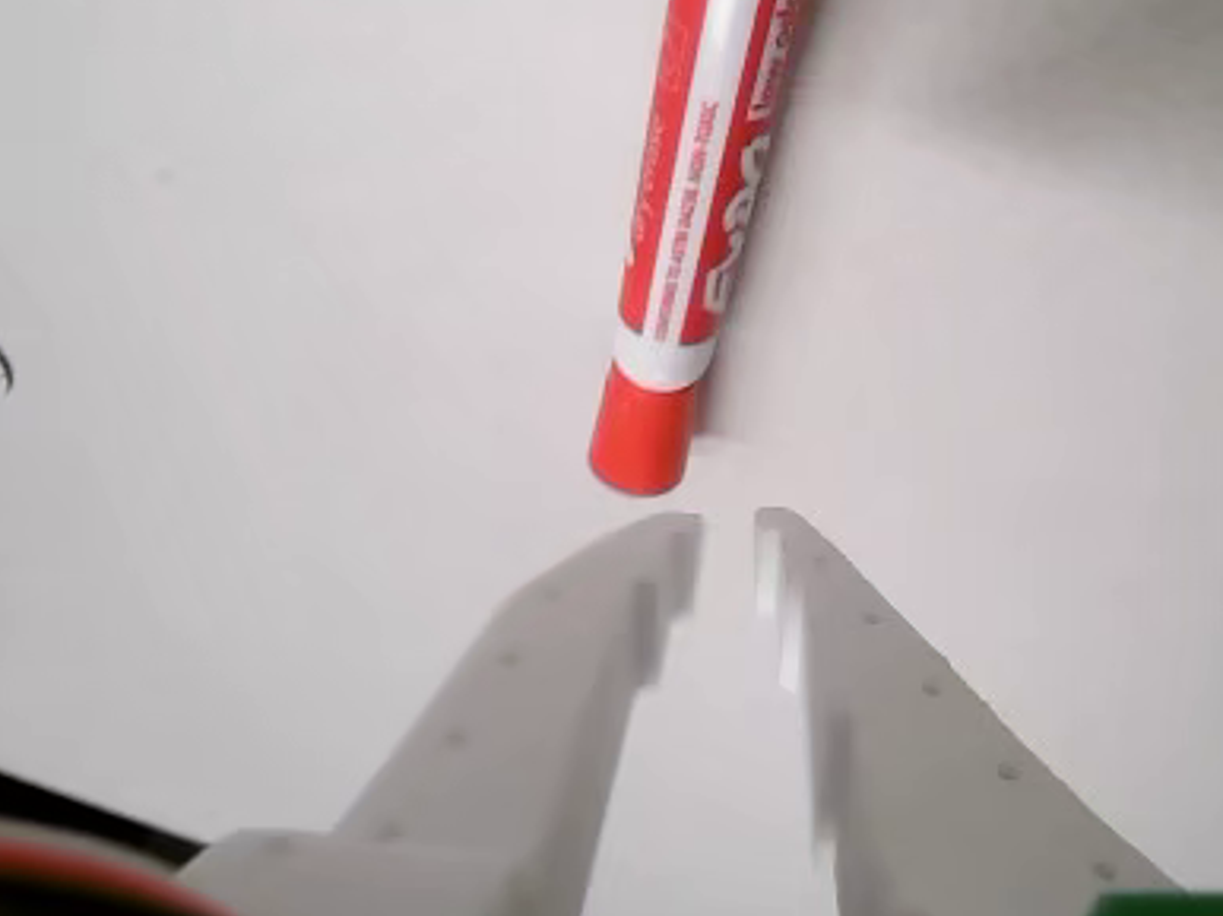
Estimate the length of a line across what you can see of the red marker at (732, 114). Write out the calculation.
Physical size ≈ 1.7 cm
Opposite edges: (655, 99), (776, 124)
Size in the image = √((776 - 655)² + (124 - 99)²) = 124 px
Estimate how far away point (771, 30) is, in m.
0.14
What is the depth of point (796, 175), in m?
0.17
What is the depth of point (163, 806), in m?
0.34
